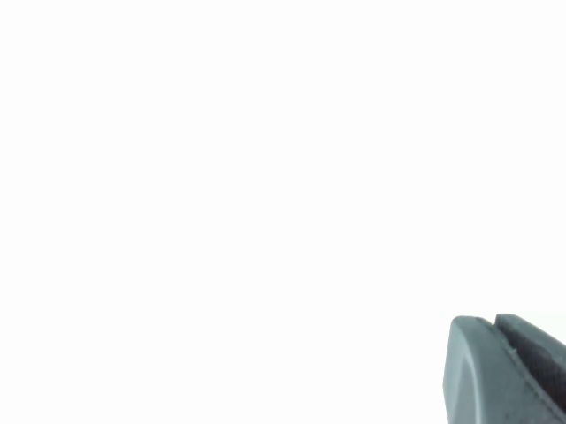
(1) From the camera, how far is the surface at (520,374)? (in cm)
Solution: 8.5 cm
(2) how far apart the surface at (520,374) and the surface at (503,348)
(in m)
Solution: 0.009 m
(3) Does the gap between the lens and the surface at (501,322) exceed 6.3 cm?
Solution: yes
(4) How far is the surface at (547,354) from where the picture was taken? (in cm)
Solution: 9.1 cm
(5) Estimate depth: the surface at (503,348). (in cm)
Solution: 9.3 cm
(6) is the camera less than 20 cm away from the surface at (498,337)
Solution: yes
